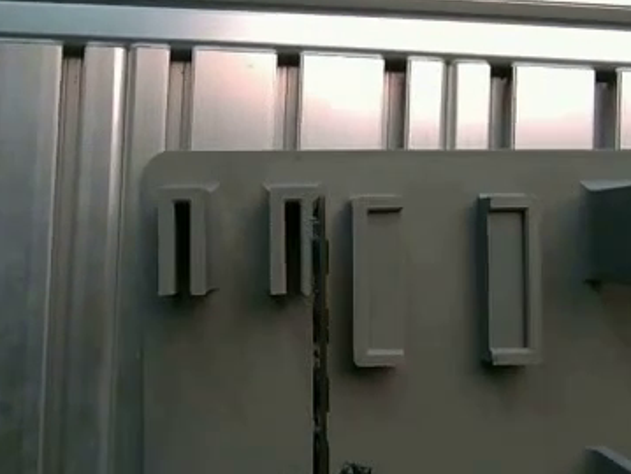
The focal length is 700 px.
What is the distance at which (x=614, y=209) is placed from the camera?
242 mm

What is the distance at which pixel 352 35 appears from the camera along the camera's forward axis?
0.255 meters

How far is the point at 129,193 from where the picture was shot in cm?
24.9

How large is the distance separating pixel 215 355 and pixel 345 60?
0.117 metres

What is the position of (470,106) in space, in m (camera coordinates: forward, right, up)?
(0.260, 0.057, 0.048)

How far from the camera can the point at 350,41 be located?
255 millimetres

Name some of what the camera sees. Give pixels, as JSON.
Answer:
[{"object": "ram", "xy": [320, 329]}]

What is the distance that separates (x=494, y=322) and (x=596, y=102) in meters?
0.095

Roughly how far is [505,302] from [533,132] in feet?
0.213

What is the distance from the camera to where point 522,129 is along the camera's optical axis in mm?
261

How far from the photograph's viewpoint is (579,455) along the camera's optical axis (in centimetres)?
25.7

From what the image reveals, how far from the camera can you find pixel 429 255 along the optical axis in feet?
0.828

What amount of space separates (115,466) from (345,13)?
18.6 cm

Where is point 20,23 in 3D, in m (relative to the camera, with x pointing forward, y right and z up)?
(0.245, -0.108, 0.078)

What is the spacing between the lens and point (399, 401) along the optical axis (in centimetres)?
25.2
